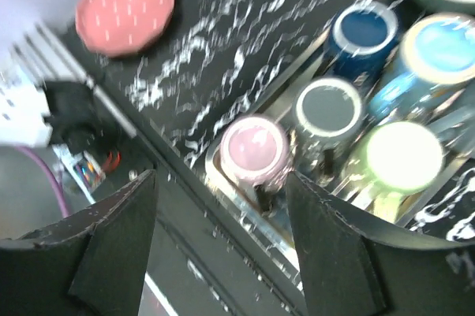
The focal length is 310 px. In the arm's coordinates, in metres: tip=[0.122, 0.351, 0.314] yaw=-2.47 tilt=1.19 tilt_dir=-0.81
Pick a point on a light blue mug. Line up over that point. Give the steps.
Light blue mug: at (431, 67)
Where the gripper would land: (275, 215)
Offset right in the picture ≈ 0.183 m
Offset up in the picture ≈ 0.141 m
Picture right, in the arm's axes = (cos(yaw), sin(yaw)) = (cos(-2.47), sin(-2.47)) = (-0.783, -0.622)
Picture up, in the arm's axes = (-sin(yaw), cos(yaw)) = (0.622, -0.783)
Move = offset right * picture right + offset up * picture up = 0.183 * (-0.783, -0.622) + 0.141 * (0.622, -0.783) = (-0.056, -0.224) m
Target = tip + move = (0.122, 0.351) + (-0.056, -0.224) = (0.066, 0.127) m
Length of the move = sqrt((-0.056)^2 + (-0.224)^2) = 0.231 m
Lined up to begin with (within 0.02 m)? 0.231 >= 0.02, so no
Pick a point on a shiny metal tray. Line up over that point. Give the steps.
Shiny metal tray: at (268, 229)
Where the gripper would land: (275, 215)
Offset right in the picture ≈ -0.010 m
Offset up in the picture ≈ -0.019 m
Picture right, in the arm's axes = (cos(yaw), sin(yaw)) = (cos(-2.47), sin(-2.47)) = (-0.783, -0.622)
Picture up, in the arm's axes = (-sin(yaw), cos(yaw)) = (0.622, -0.783)
Move = offset right * picture right + offset up * picture up = -0.010 * (-0.783, -0.622) + (-0.019) * (0.622, -0.783) = (-0.004, 0.021) m
Target = tip + move = (0.122, 0.351) + (-0.004, 0.021) = (0.118, 0.372) m
Length of the move = sqrt((-0.004)^2 + 0.021^2) = 0.021 m
Lined up to begin with (within 0.02 m)? 0.021 >= 0.02, so no
